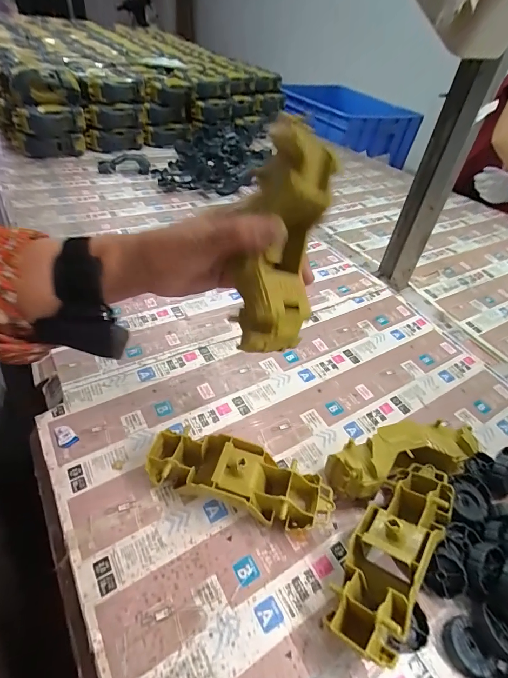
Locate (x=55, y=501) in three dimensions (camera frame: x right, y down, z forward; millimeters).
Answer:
(-190, 156, 341)

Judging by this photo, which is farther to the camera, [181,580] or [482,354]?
[482,354]

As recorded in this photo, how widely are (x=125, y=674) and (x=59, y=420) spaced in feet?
0.794

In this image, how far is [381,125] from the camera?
61.69 inches

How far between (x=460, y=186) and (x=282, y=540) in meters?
1.123

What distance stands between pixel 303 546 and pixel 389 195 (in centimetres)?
104.5

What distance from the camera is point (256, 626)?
290mm

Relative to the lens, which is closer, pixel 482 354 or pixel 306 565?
pixel 306 565

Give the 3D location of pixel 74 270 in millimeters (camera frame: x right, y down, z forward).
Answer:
(-144, -55, 286)

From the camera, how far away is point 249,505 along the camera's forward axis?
1.037 feet

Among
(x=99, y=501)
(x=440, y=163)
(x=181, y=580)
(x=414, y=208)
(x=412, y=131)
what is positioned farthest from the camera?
(x=412, y=131)

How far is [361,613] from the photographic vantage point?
0.879 ft

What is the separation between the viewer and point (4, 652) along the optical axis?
34.4cm

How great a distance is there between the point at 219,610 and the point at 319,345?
0.347 meters

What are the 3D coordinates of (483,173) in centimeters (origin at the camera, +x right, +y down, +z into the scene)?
(65.1, -46.8, 100.7)

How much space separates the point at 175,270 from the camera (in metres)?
0.286

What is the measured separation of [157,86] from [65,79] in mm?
321

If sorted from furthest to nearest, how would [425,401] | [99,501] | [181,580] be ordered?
[425,401], [99,501], [181,580]

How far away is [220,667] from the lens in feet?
0.884

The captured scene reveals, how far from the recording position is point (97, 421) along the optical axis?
40.3cm

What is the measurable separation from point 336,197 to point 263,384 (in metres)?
0.800

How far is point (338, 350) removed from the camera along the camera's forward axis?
53.5 cm
